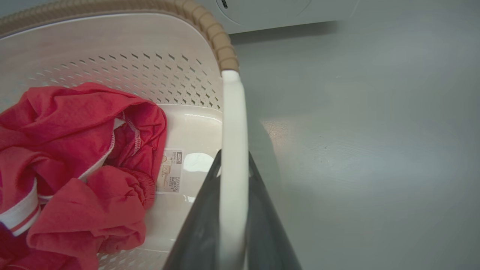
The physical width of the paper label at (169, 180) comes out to 1.1 in.
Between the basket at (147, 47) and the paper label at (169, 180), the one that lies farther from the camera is the paper label.
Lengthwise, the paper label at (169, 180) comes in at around 2.2 in.
